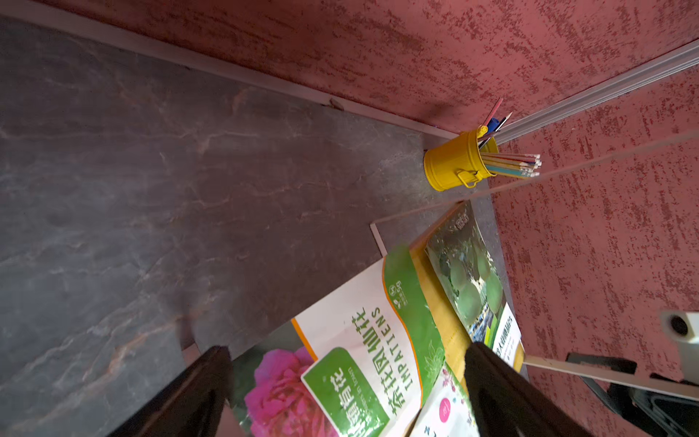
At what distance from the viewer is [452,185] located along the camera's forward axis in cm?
51.7

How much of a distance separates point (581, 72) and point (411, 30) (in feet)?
1.388

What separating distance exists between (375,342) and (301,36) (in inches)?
13.25

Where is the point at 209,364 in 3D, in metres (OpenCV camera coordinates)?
(-0.046, 0.047, 0.083)

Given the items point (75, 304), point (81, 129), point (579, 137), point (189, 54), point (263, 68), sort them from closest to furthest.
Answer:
1. point (75, 304)
2. point (81, 129)
3. point (189, 54)
4. point (263, 68)
5. point (579, 137)

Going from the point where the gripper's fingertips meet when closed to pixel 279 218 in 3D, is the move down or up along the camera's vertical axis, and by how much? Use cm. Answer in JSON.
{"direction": "up", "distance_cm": 4.9}

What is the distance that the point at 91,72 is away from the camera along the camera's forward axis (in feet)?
0.748

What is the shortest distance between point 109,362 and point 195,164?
18.1 cm

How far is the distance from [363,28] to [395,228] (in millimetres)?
284

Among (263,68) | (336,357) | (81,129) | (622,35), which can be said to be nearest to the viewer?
(336,357)

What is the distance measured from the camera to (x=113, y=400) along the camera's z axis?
200 mm

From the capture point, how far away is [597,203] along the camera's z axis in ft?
1.913

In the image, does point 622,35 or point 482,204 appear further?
point 482,204

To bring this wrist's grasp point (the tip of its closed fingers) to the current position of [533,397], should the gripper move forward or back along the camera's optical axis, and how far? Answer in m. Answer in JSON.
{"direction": "back", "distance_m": 0.029}

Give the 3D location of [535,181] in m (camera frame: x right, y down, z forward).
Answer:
(0.521, -0.091, 0.676)

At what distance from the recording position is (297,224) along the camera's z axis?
32.7 cm

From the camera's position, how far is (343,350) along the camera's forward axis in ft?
0.464

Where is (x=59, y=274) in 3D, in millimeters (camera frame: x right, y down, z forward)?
(-228, 43, 194)

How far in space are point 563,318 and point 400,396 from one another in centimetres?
73.4

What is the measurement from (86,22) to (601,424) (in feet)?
3.736

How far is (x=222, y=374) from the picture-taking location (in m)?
0.090

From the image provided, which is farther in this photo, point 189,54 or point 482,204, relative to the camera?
point 482,204

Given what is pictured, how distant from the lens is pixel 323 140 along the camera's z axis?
37.8 cm

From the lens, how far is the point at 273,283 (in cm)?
29.4

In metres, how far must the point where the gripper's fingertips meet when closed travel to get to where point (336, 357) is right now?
0.049

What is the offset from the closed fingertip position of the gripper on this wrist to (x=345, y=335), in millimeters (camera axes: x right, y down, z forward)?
(-1, 15, 49)

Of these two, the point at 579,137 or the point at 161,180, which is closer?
the point at 161,180
